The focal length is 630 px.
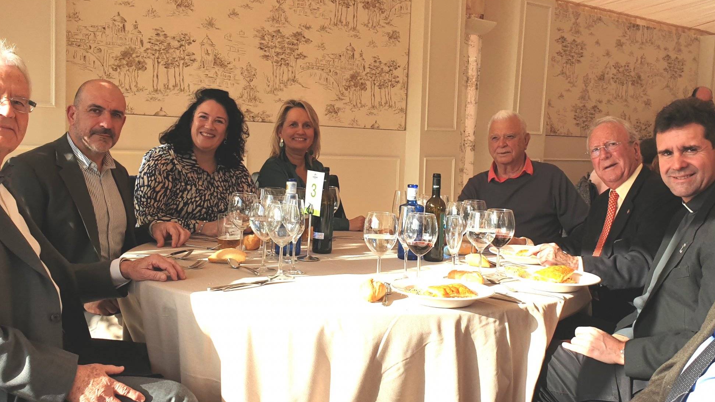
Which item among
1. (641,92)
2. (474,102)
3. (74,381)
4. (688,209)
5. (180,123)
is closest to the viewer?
(74,381)

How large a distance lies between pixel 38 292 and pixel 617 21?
324 inches

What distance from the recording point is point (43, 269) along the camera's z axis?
5.31ft

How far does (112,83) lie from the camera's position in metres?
2.76

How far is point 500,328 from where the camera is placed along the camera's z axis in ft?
5.51

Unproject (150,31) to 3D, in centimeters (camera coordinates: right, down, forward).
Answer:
(-160, -131, 500)

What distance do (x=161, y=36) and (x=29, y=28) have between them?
3.17 feet

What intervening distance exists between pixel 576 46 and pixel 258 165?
448 centimetres

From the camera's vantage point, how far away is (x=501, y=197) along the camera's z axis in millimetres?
3613

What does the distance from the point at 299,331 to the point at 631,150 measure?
73.9 inches

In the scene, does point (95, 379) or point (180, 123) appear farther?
point (180, 123)

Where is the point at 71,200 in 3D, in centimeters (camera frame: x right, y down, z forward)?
(-108, 0, 245)

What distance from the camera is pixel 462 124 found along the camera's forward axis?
6.79 meters

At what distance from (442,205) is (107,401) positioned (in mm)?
1465

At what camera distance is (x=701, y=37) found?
9.26 metres

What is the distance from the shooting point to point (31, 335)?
1607mm

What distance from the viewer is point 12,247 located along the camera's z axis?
1.56 metres

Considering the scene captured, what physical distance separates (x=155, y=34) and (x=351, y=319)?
410 centimetres

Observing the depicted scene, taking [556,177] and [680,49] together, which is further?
[680,49]

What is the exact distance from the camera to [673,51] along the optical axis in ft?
29.3

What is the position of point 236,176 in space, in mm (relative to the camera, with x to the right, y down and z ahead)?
(-621, -124, 3300)

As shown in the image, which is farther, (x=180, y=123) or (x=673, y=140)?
(x=180, y=123)

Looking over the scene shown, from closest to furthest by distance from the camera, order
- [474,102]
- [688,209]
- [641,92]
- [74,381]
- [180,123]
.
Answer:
[74,381] < [688,209] < [180,123] < [474,102] < [641,92]
